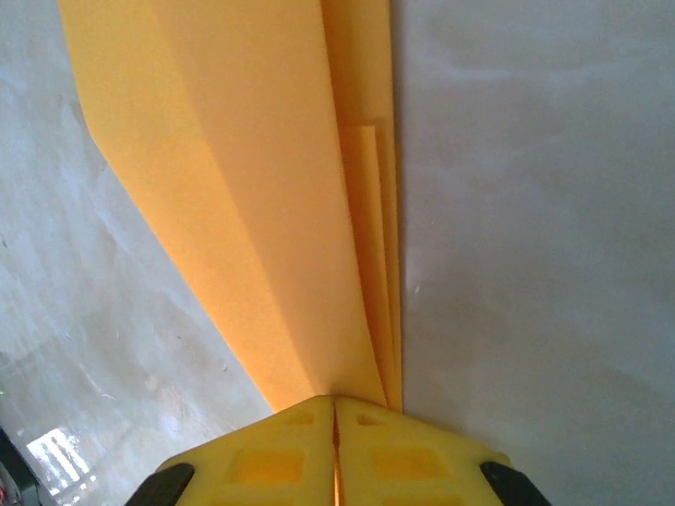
Work out how far the surface at (547, 464) is from the camera's viewpoint. Give it in cm. Just the number.
6.7

Which is at less depth: the surface at (142, 375) or the surface at (529, 372)?
surface at (529, 372)

Find the distance between the surface at (529, 372) and the surface at (39, 417). Give it in cm. Just the number.
28.5

What is the distance between the camera and the surface at (398, 52) in cm? Just the number.
6.3

Is it the surface at (273, 137) or the surface at (39, 417) that's farther from the camera?
surface at (39, 417)

How far is the surface at (147, 332) from me, looking through this camera in cm? Just the number.
13.6

Judging from the image, how far is the surface at (398, 52) from the surface at (142, 375) in cm? Just the number.
13.5

